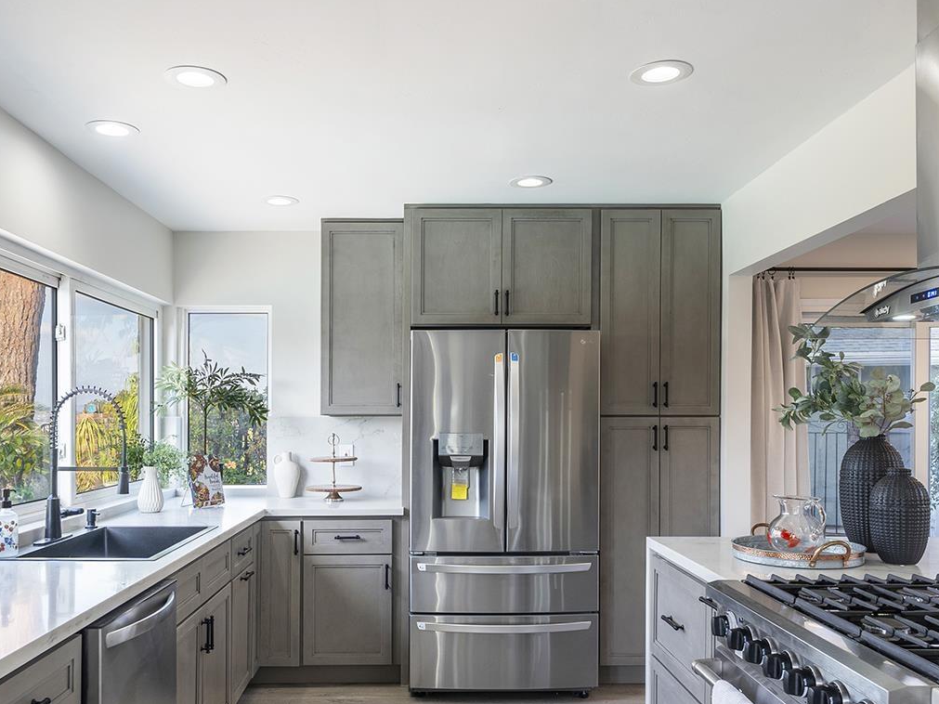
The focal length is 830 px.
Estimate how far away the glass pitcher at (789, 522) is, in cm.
258.2
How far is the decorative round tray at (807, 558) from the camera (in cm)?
245.5
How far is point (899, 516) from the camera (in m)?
2.486
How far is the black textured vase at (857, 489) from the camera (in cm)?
260.7
